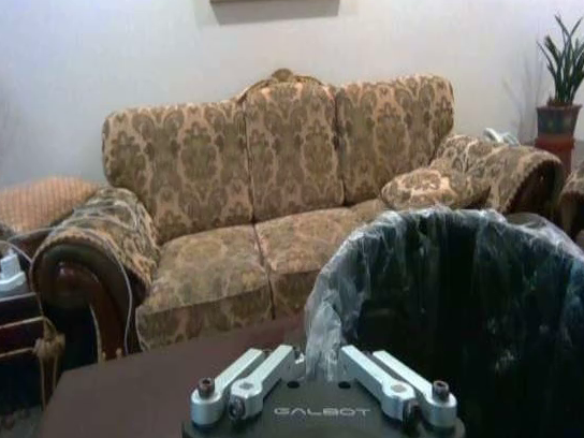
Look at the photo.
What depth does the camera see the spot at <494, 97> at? 257.6 cm
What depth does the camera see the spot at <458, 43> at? 242.6 cm
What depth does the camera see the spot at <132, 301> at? 133.0 cm
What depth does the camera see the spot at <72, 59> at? 191.9 cm
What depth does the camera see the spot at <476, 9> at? 240.4 cm
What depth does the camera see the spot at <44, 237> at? 151.1 cm
